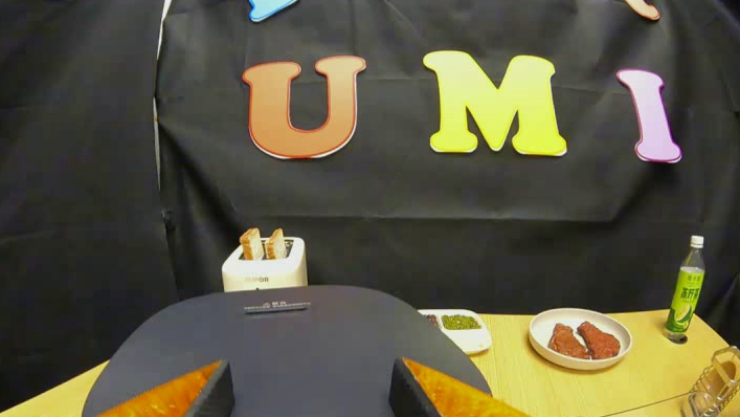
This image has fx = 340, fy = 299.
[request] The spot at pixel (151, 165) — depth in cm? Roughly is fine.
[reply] 73 centimetres
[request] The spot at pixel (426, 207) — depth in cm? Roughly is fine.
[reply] 75 centimetres
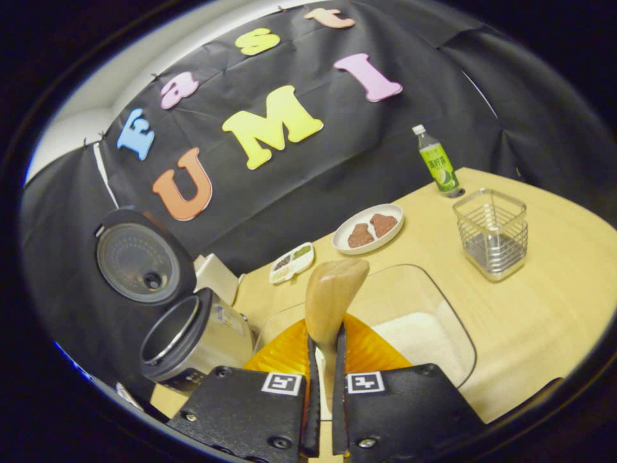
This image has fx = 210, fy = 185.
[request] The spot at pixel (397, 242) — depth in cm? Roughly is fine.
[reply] 44 centimetres
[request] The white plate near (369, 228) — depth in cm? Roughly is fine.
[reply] 55 centimetres
